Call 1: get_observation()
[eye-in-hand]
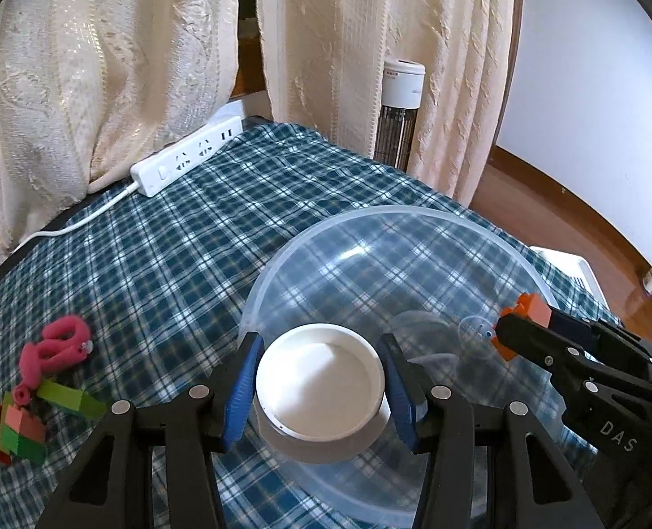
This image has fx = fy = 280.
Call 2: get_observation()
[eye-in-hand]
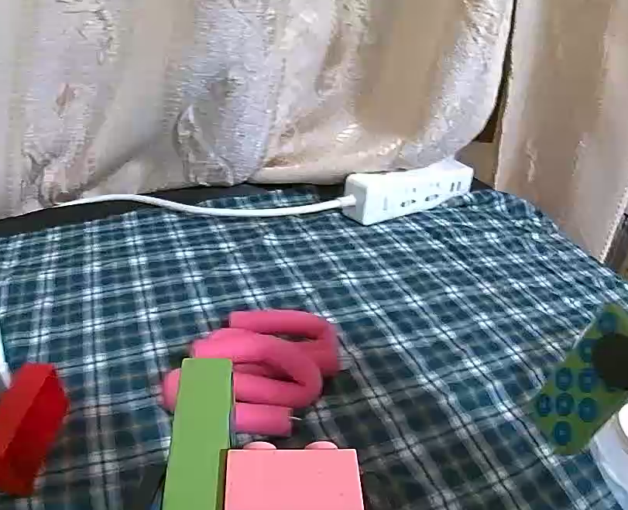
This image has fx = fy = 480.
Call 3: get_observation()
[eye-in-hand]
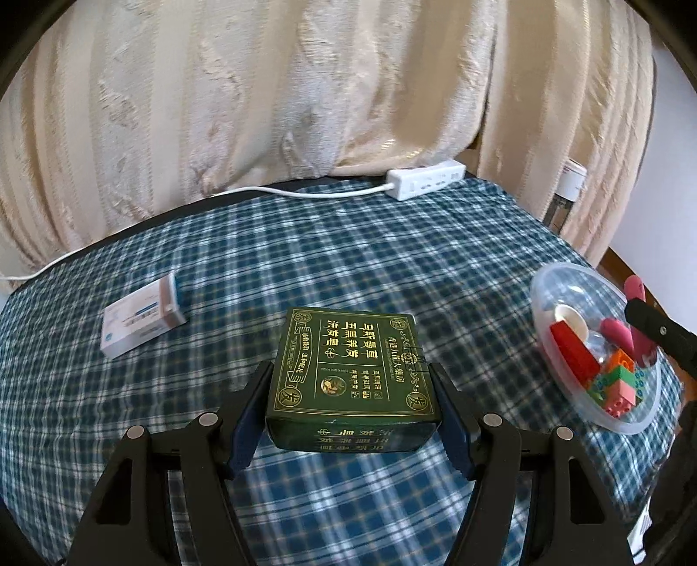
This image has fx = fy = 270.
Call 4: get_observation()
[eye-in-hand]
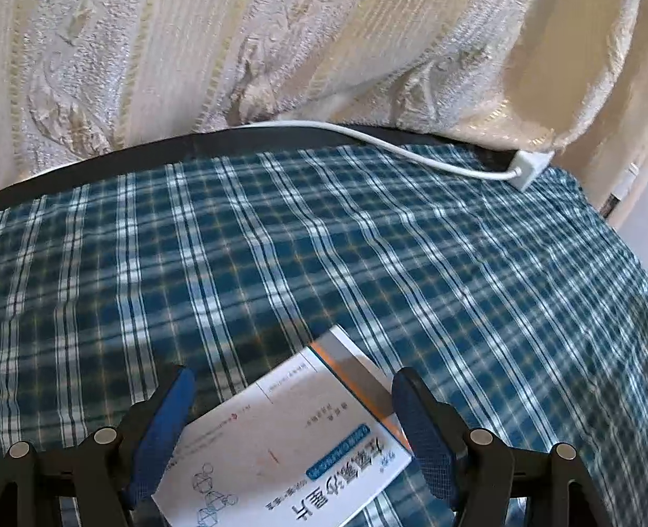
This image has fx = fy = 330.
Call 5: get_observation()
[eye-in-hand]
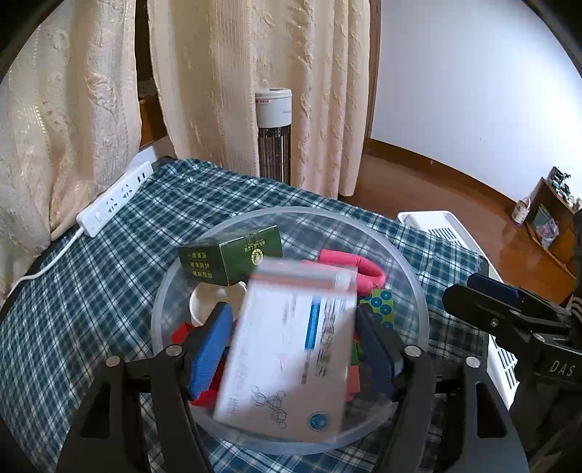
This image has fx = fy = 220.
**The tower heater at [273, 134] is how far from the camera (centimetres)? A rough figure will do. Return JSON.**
{"answer_cm": 55}

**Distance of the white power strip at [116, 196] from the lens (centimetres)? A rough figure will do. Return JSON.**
{"answer_cm": 30}

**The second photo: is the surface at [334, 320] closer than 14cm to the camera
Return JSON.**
{"answer": false}

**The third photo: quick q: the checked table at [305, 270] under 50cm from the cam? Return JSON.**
{"answer": true}

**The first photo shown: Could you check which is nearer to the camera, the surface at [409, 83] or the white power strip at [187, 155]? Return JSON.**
{"answer": "white power strip at [187, 155]"}

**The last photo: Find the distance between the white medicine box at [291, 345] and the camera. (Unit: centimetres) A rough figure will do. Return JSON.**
{"answer_cm": 10}

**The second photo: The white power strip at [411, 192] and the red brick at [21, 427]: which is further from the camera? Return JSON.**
{"answer": "white power strip"}

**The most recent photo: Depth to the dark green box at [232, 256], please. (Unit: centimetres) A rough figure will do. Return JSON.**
{"answer_cm": 15}

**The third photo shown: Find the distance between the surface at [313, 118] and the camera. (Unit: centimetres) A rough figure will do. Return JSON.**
{"answer_cm": 31}

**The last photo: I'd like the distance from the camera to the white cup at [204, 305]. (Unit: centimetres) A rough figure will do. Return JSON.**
{"answer_cm": 17}

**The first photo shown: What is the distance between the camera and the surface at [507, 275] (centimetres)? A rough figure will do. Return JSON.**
{"answer_cm": 21}

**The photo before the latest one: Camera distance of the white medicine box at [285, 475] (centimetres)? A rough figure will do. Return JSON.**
{"answer_cm": 9}

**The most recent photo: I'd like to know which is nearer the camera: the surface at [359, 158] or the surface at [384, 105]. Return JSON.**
{"answer": "surface at [359, 158]"}

